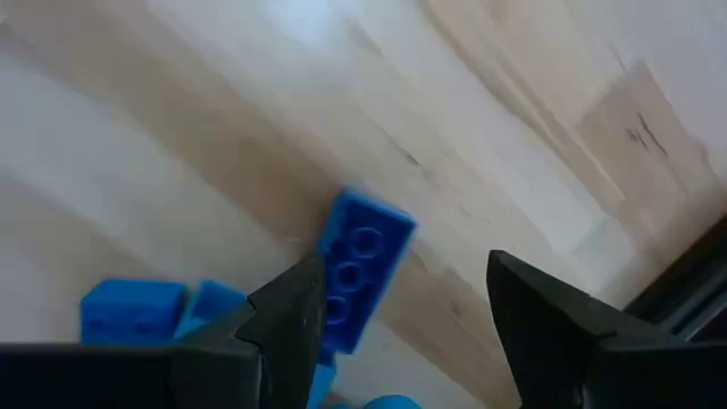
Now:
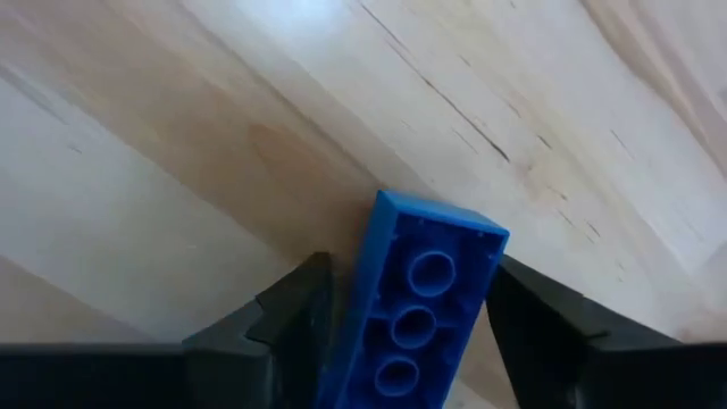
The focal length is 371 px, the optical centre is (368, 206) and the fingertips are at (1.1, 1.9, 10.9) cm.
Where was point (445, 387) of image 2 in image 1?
[364, 321]
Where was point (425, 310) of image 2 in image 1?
[358, 267]
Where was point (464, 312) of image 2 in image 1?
[383, 275]
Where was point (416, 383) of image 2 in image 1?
[343, 313]
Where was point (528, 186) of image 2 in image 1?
[434, 185]
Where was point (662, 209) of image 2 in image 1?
[538, 207]
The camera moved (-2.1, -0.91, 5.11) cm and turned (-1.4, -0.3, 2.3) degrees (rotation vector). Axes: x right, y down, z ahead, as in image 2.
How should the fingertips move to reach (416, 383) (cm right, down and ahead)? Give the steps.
Same point in image 1: (343, 313)
Lens distortion: small
With the camera's turn undone = (343, 313) rotated by (1.4, 0.3, -2.3) degrees = (349, 304)
Disparity in y = 304 - 383 = -79 px
Pixels from centre = 304 - 206 = 98 px
Depth = (focal length × move down - pixels from centre × move ahead) / disparity = (371 × (-0.91) - 98 × 5.11) / (-79) = (-337.61 - 500.78) / (-79) = -838.39 / (-79) = 10.6 cm
Right of the camera = (x - centre x) × depth / focal length = (416 - 368) × 10.6 / 371 = 1.4 cm
Down from the camera = (y - centre y) × depth / focal length = (383 - 206) × 10.6 / 371 = 5.1 cm
Offset = (right, down, depth) - fingertips = (1.4, 5.1, 10.6) - (1.1, 1.9, 10.9) = (0.3, 3.2, -0.3) cm
Between the fingers? no
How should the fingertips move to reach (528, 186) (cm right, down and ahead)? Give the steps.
Same point in image 1: (434, 185)
Lens distortion: small
With the camera's turn undone = (434, 185) rotated by (1.4, 0.3, -2.3) degrees = (435, 173)
Disparity in x = 435 - 528 = -93 px
Pixels from centre = 435 - 368 = 67 px
Depth = (focal length × move right - pixels from centre × move ahead) / disparity = (371 × (-2.1) - 67 × 5.11) / (-93) = (-779.1 - 342.37) / (-93) = -1121.47 / (-93) = 12.1 cm
Right of the camera = (x - centre x) × depth / focal length = (528 - 368) × 12.1 / 371 = 5.2 cm
Down from the camera = (y - centre y) × depth / focal length = (186 - 206) × 12.1 / 371 = -0.7 cm
Offset = (right, down, depth) - fingertips = (5.2, -0.7, 12.1) - (1.1, 1.9, 10.9) = (4.1, -2.6, 1.2) cm
Between the fingers? no
